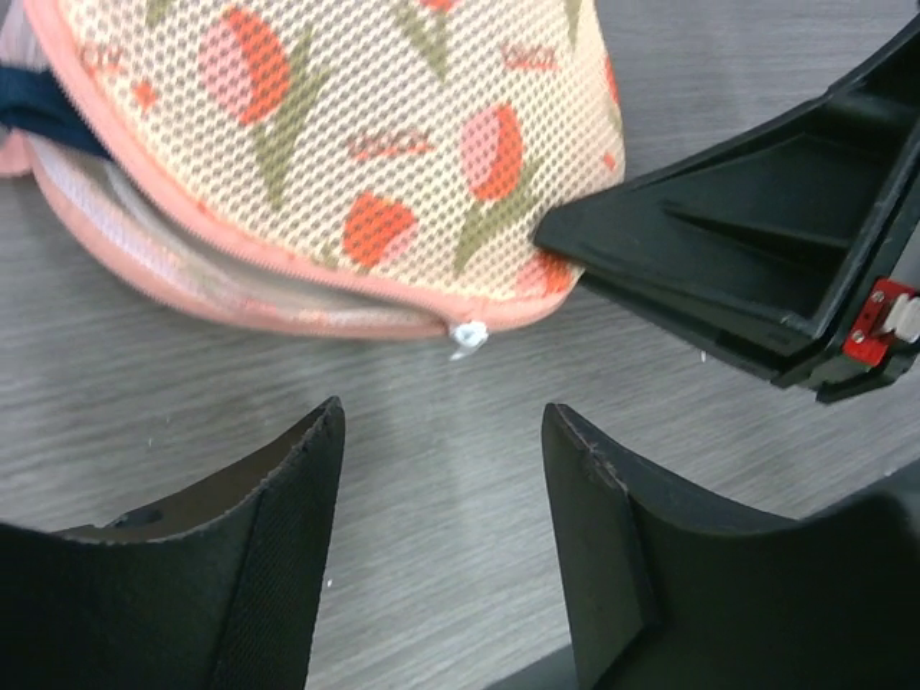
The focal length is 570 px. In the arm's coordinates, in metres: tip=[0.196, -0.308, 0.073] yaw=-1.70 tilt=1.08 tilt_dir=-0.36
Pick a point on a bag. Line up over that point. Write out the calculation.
Bag: at (342, 168)
Spot straight below the gripper: (384, 423)
Offset right in the image ≈ -0.032 m
Offset up in the image ≈ 0.060 m
Image right, in the arm's axes = (cos(yaw), sin(yaw)) = (cos(-1.70), sin(-1.70)) = (-0.129, -0.992)
Image up, in the arm's axes = (-sin(yaw), cos(yaw)) = (0.992, -0.129)
Move = offset right * image right + offset up * image up = -0.032 * (-0.129, -0.992) + 0.060 * (0.992, -0.129) = (0.064, 0.024) m
New position = tip + move = (0.196, -0.308) + (0.064, 0.024) = (0.260, -0.284) m
Length of the move = sqrt(0.064^2 + 0.024^2) = 0.068 m
Lined up to begin with (within 0.02 m)? 0.068 >= 0.02, so no
